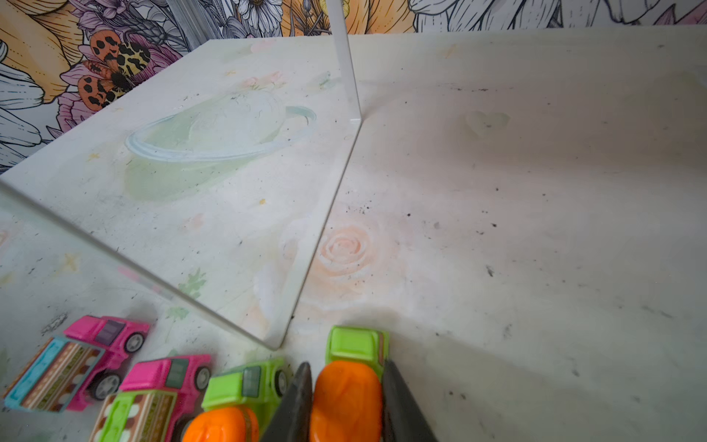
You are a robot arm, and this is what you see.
Work out how far pixel x=500, y=31 is from the orange-and-green car at x=346, y=398. (Unit: centimetres) A rough figure will do. -> 38 cm
distance camera the orange-and-green car at x=346, y=398
(Unit: centimetres) A rough figure will do. -> 8 cm
What is the distance between the camera and pixel x=93, y=220 (centimetres)? A rough figure will do. -> 25 cm
